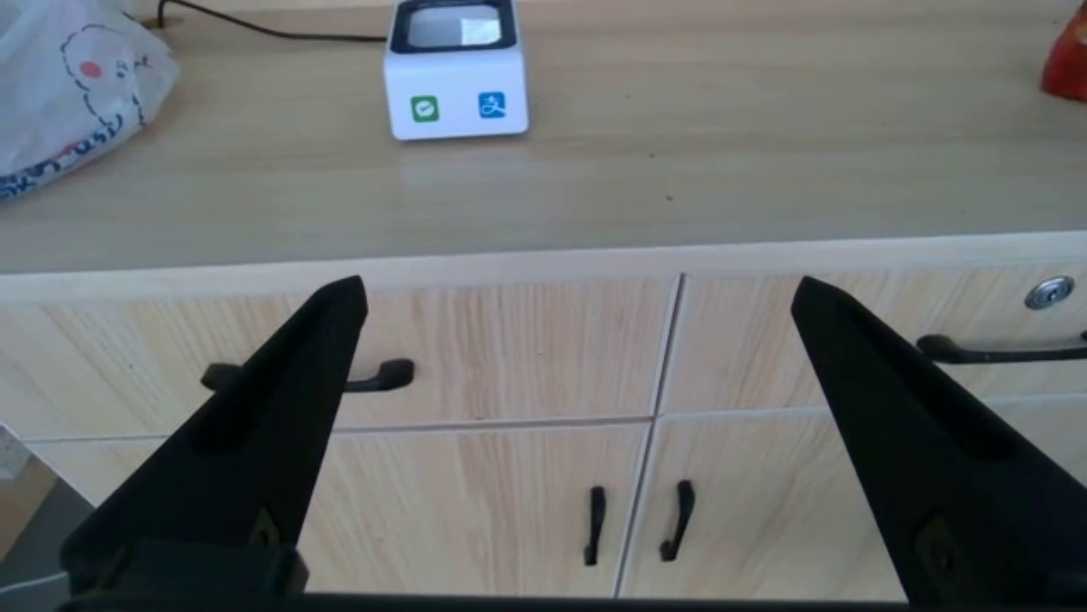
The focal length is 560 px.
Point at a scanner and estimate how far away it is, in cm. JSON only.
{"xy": [454, 68], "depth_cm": 35.6}
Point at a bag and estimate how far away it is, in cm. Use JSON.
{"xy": [70, 85], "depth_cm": 35.9}
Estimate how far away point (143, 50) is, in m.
0.407
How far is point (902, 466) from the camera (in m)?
0.090
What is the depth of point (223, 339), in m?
0.327
